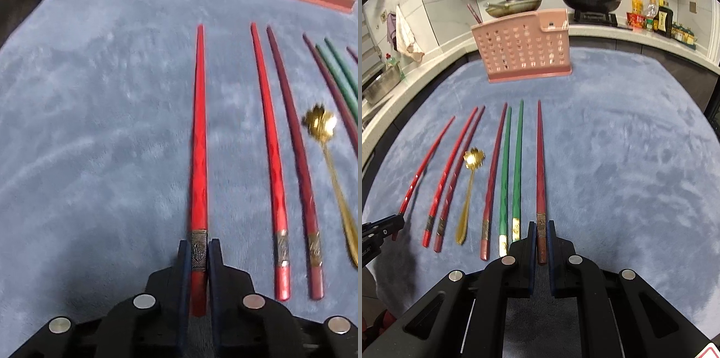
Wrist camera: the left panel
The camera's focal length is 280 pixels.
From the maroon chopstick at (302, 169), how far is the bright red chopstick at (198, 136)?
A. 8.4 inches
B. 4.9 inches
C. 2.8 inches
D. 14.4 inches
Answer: C.
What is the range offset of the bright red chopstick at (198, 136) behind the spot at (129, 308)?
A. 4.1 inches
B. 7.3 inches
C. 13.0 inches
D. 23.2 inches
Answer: A.
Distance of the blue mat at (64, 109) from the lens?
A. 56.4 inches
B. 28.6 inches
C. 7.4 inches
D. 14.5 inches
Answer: C.
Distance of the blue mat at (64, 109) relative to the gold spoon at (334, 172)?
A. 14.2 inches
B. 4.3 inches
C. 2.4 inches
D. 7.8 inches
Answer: D.
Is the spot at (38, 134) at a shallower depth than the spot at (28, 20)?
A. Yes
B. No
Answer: A.
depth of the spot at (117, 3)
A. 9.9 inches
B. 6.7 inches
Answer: A.
